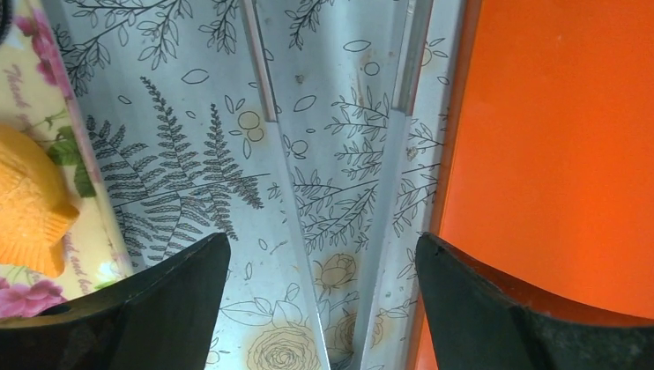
**Of pixel (467, 57) and pixel (600, 271), which one is farther from the camera?**
Pixel (600, 271)

**What is the depth value of pixel (648, 224) (mm)? Spell it out.**
Two hundred ten millimetres

**Is pixel (55, 197) nearer to the point the photo was taken from than pixel (648, 75)? Write 1 for yes and 0 for no.**
1

**Depth reading at pixel (197, 122) (mm)? Spell it out.**
One hundred fifty-eight millimetres

**For the log: distance between pixel (55, 197) and pixel (600, 271) (mm)? Spell it out.**
Two hundred seventy-one millimetres

